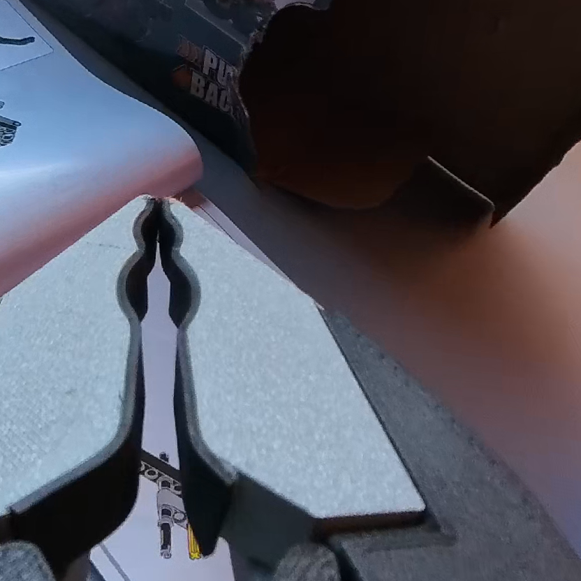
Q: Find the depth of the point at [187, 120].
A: It's 271 mm away.
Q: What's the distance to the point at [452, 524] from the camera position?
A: It's roughly 72 mm from the lens.
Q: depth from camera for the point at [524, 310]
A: About 283 mm from the camera.
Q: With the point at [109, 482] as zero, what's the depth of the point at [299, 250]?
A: Just about 189 mm.
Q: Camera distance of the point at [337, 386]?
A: I'd say 86 mm.
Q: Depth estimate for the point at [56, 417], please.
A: That's 72 mm.
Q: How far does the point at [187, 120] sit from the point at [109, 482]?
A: Around 232 mm.
